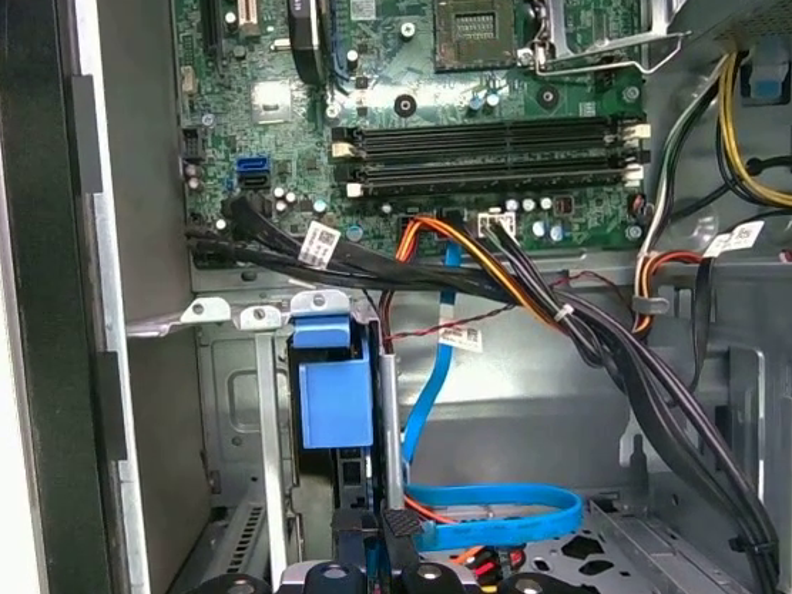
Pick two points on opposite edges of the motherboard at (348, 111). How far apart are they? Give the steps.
Real size ≈ 24.5 cm
Endpoints: (181, 111), (643, 111)
Size in the image = 643 − 181 = 462 px
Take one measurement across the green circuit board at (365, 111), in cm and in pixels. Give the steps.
Real size ≈ 24.5 cm
Endpoints: (181, 111), (643, 111)
Size in the image = 643 − 181 = 462 px
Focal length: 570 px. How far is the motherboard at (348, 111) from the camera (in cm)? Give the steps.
Distance from the camera = focal length × real size ÷ size in the image = 570 × 24.5 ÷ 462 = 30.2 cm
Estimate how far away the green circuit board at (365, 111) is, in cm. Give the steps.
Distance from the camera = focal length × real size ÷ size in the image = 570 × 24.5 ÷ 462 = 30.2 cm
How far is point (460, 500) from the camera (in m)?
0.20
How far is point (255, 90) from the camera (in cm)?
30.1
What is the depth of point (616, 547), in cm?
28.2
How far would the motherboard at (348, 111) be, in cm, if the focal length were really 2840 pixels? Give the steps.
Distance from the camera = focal length × real size ÷ size in the image = 2840 × 24.5 ÷ 462 = 150.6 cm
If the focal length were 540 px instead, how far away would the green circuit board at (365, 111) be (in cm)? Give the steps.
Distance from the camera = focal length × real size ÷ size in the image = 540 × 24.5 ÷ 462 = 28.6 cm
